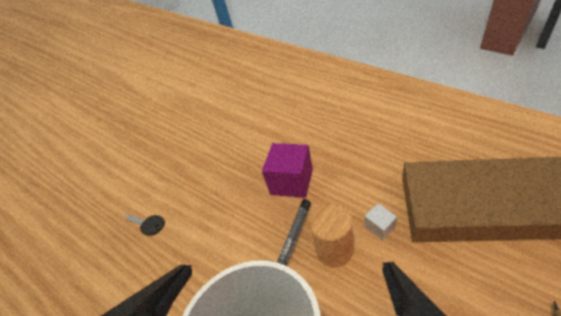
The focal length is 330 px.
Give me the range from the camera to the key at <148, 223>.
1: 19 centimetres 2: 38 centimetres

2

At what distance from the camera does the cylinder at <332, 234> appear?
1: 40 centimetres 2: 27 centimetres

2

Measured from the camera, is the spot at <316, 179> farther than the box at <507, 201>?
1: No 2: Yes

2

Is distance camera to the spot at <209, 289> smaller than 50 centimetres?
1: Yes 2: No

1

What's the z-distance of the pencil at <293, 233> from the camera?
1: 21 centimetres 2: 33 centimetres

2

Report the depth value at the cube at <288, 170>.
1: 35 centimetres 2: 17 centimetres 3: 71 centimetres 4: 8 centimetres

1

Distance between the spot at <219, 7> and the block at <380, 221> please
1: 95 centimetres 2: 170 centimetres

2

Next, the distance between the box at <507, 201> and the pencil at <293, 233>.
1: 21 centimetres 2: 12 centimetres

1

